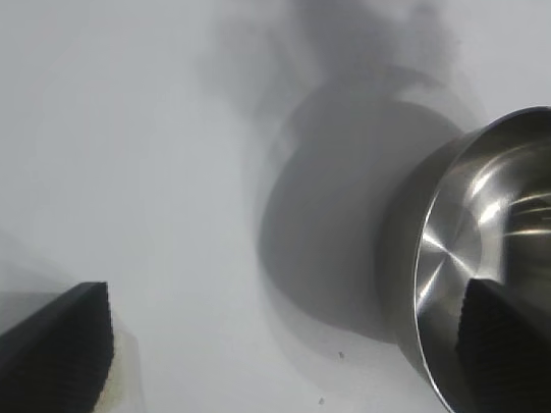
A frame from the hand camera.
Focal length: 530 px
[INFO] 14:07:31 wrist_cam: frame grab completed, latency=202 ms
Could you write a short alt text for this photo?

A shiny metal container sits on a pale surface between two dark gripper fingers.

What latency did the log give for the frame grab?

The log gave a latency of 202 ms.

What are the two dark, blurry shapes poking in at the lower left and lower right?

The gripper's fingers

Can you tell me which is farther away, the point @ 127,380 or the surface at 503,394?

The point @ 127,380.

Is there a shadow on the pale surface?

Yes, there is a grey shadow on the pale surface.

